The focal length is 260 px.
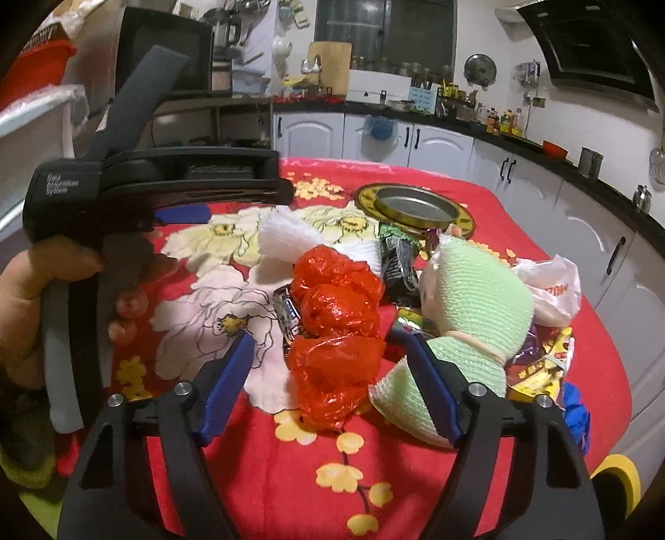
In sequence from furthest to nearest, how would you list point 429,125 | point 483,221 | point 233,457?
point 429,125
point 483,221
point 233,457

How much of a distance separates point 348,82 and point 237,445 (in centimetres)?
215.0

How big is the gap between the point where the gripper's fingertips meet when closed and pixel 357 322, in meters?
0.02

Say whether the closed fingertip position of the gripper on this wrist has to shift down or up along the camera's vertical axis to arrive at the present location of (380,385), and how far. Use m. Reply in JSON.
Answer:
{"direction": "down", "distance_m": 0.025}

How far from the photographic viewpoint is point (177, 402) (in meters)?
0.06

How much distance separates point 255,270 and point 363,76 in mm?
2018

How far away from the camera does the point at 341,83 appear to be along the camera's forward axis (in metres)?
1.55

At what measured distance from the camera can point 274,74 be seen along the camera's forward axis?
138.0 centimetres

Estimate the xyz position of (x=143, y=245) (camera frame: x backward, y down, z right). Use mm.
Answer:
(-120, -16, -110)

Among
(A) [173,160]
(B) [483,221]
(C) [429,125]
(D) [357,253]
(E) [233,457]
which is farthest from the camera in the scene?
(C) [429,125]

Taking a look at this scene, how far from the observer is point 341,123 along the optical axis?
130.9 cm

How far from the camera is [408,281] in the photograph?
213 mm

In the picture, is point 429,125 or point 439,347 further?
point 429,125

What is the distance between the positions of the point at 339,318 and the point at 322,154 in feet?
4.86

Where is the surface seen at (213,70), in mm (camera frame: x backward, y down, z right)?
(-628, -727, -421)

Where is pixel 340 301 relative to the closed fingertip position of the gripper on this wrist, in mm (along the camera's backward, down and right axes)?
(-24, -19, 5)

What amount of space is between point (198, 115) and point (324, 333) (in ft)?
4.94

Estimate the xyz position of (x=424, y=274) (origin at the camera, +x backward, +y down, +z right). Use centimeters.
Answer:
(-19.6, 0.2, 7.5)

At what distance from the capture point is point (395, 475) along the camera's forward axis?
4.19 inches

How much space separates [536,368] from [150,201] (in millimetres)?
262

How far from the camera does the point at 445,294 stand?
14.5 cm

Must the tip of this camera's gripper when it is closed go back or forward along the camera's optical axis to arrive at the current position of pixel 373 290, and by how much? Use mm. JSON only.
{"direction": "forward", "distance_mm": 51}

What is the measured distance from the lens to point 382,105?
1.61 metres

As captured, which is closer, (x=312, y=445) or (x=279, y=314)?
(x=312, y=445)

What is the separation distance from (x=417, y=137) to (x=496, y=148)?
19.11 inches

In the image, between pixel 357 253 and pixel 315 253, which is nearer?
pixel 315 253

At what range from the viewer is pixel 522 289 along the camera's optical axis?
14.2cm
